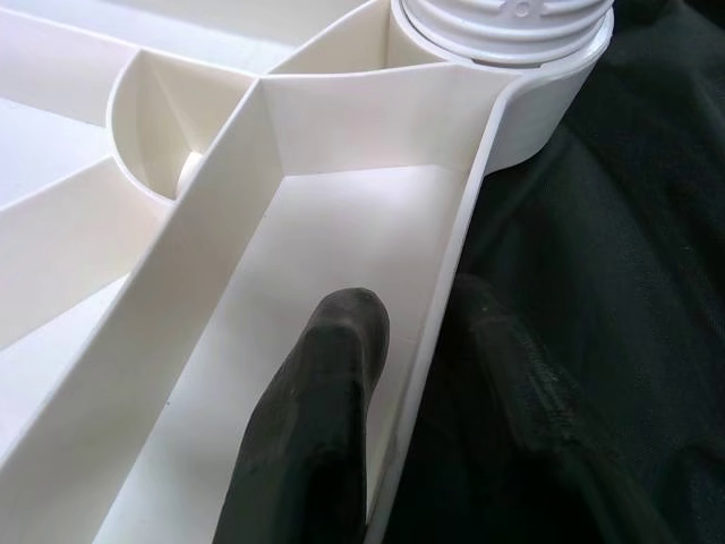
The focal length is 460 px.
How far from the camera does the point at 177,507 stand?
4.38 inches

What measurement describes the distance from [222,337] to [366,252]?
51mm

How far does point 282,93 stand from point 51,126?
10.9cm

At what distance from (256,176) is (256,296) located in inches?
1.53

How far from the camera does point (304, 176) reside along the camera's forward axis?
0.17 meters

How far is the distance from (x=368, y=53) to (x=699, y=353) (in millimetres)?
141

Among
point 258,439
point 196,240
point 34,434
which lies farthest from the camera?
point 196,240

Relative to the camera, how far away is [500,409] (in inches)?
2.45

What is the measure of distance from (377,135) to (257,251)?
2.13 inches

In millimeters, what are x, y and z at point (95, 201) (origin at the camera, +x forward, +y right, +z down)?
(132, -79, -20)

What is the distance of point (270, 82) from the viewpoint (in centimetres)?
13.8

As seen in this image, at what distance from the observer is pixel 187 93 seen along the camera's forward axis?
0.503 ft

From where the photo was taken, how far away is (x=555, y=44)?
124 mm

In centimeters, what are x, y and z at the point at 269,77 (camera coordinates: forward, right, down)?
(13.7, -3.0, -5.8)

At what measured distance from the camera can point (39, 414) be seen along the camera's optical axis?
87 millimetres

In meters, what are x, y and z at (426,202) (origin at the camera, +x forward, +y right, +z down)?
(0.154, 0.019, -0.023)

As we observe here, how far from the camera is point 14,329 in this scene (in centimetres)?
13.5

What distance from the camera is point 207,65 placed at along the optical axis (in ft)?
0.47

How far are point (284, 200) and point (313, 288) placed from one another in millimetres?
37

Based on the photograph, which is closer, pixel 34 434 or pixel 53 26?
pixel 34 434

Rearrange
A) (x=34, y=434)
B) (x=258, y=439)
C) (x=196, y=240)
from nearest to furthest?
1. (x=258, y=439)
2. (x=34, y=434)
3. (x=196, y=240)

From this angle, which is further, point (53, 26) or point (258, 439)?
point (53, 26)

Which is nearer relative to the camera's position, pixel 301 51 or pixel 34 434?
pixel 34 434
